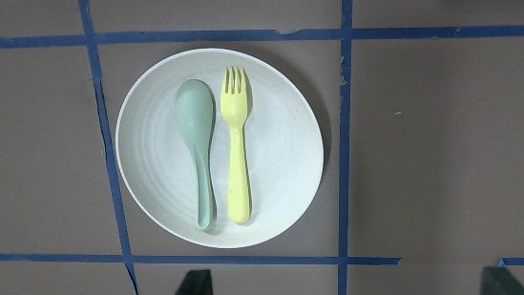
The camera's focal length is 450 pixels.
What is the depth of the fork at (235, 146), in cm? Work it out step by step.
Real size ≈ 15.6 cm
Opposite edges: (233, 67), (237, 222)
Size in the image = √((237 − 233)² + (222 − 67)²) = 155 px
Distance from the camera = focal length × real size / size in the image = 450 × 15.6 / 155 = 45.3 cm
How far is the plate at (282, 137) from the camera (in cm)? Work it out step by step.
Real size ≈ 19.6 cm
Opposite edges: (116, 148), (322, 148)
Size in the image = 322 − 116 = 206 px
Distance from the camera = focal length × real size / size in the image = 450 × 19.6 / 206 = 42.8 cm
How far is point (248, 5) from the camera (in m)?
0.401
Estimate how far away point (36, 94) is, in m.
0.436
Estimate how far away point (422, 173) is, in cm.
44.6
